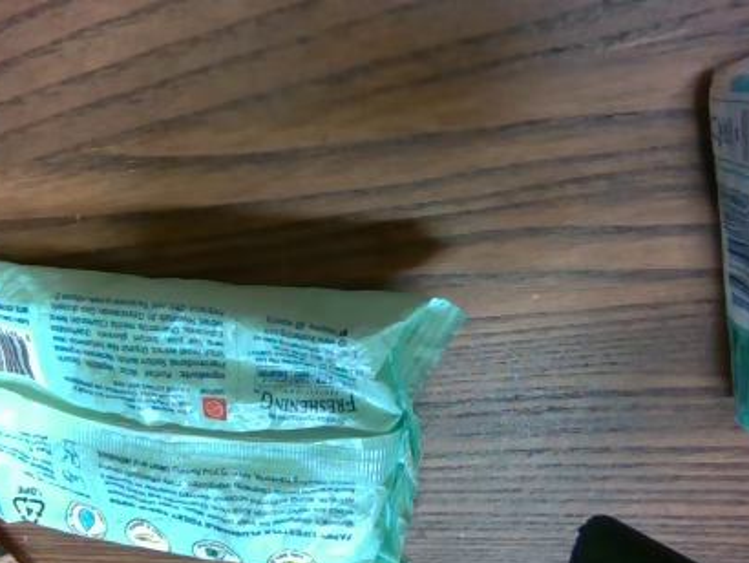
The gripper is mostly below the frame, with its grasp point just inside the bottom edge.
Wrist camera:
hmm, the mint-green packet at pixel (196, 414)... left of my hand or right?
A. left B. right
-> A.
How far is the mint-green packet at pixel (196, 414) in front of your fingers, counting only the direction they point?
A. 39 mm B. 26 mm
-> A.
